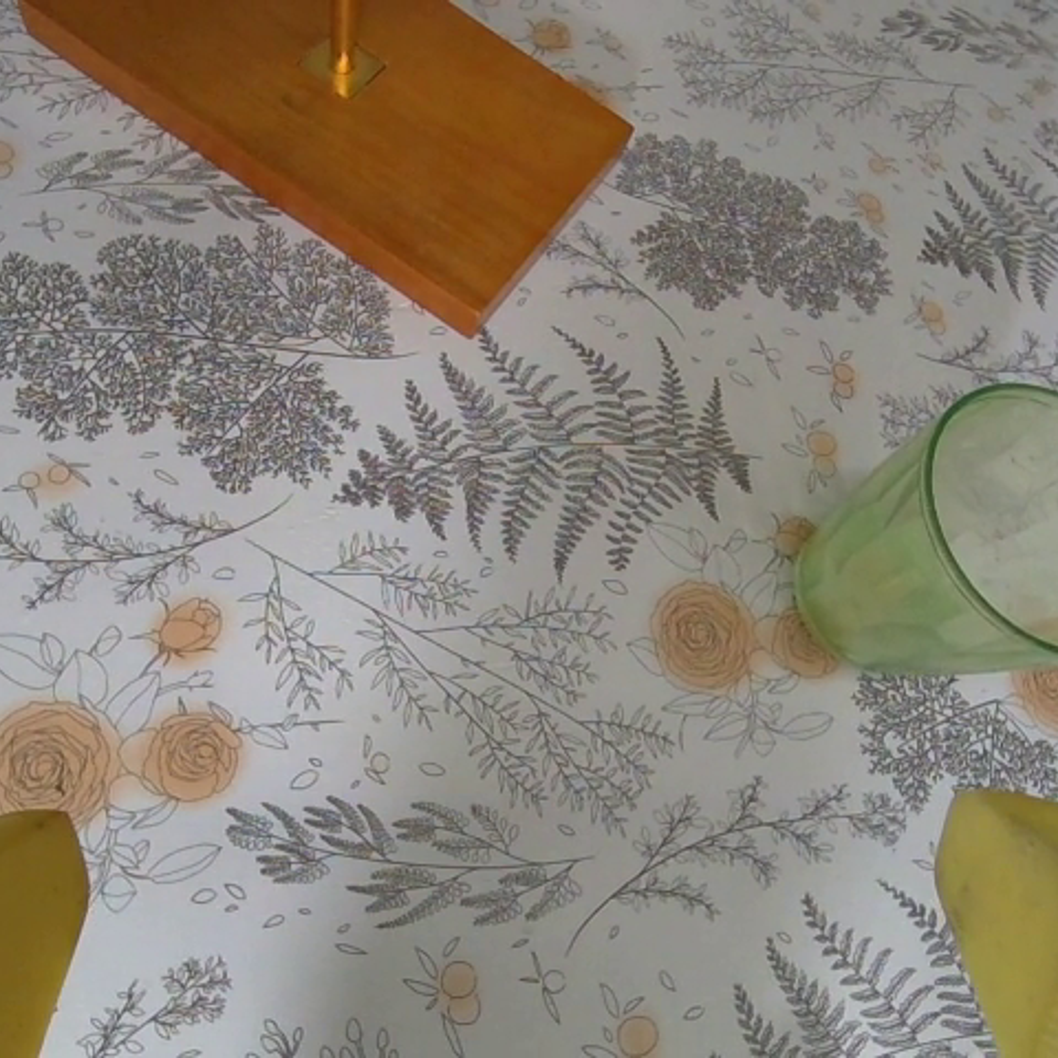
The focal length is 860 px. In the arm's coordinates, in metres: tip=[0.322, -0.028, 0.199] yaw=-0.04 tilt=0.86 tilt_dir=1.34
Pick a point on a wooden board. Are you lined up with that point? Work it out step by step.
Wooden board: at (331, 133)
Where the gripper would land if lowered vertically: (376, 866)
Offset right in the picture: about -0.030 m
Offset up in the picture: about 0.260 m
Picture right, in the arm's axes = (cos(yaw), sin(yaw)) = (cos(-0.04), sin(-0.04)) = (0.999, -0.040)
Picture up, in the arm's axes = (-sin(yaw), cos(yaw)) = (0.040, 0.999)
Move = offset right * picture right + offset up * picture up = -0.030 * (0.999, -0.040) + 0.260 * (0.040, 0.999) = (-0.020, 0.261) m
New position = tip + move = (0.322, -0.028) + (-0.020, 0.261) = (0.302, 0.233) m
Length of the move = sqrt((-0.020)^2 + 0.261^2) = 0.262 m
Lined up (within 0.02 m)? 0.262 >= 0.02, so no
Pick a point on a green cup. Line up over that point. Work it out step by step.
Green cup: at (984, 530)
Where the gripper would land if lowered vertically: (376, 866)
Offset right in the picture: about 0.204 m
Offset up in the picture: about 0.107 m
Picture right, in the arm's axes = (cos(yaw), sin(yaw)) = (cos(-0.04), sin(-0.04)) = (0.999, -0.040)
Picture up, in the arm's axes = (-sin(yaw), cos(yaw)) = (0.040, 0.999)
Move = offset right * picture right + offset up * picture up = 0.204 * (0.999, -0.040) + 0.107 * (0.040, 0.999) = (0.208, 0.099) m
New position = tip + move = (0.322, -0.028) + (0.208, 0.099) = (0.530, 0.071) m
Length of the move = sqrt(0.208^2 + 0.099^2) = 0.230 m
Lined up already (within 0.02 m)? 0.230 >= 0.02, so no
